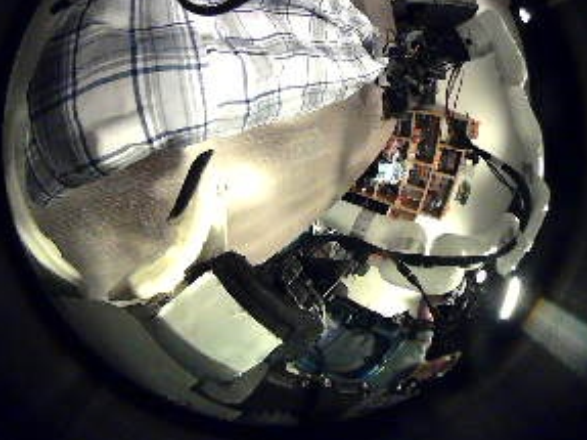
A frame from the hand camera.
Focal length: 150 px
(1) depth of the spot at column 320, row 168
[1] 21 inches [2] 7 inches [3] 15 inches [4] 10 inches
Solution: [4] 10 inches
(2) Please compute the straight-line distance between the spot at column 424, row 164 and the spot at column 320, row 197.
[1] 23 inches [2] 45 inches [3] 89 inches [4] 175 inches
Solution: [3] 89 inches
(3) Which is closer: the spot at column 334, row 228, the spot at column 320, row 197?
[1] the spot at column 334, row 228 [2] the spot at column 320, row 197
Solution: [2] the spot at column 320, row 197
